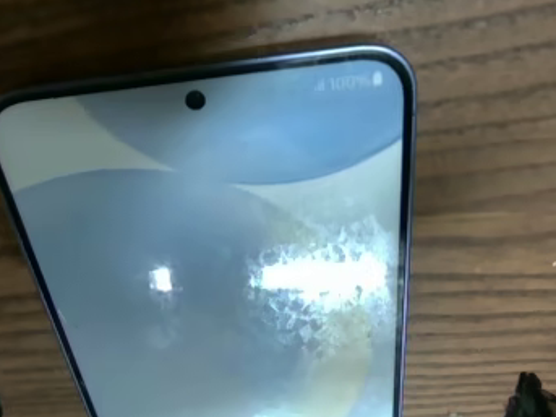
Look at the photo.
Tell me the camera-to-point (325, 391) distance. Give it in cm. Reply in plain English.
Seen from the camera, point (325, 391) lies at a depth of 12.5 cm.

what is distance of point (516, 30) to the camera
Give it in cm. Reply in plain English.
The camera is separated from point (516, 30) by 9.9 cm.

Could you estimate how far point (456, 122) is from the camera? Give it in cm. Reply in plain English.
The camera is separated from point (456, 122) by 10.6 cm.

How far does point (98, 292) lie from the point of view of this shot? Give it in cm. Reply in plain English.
In camera coordinates, point (98, 292) has a depth of 10.5 cm.

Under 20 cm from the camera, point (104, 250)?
Yes

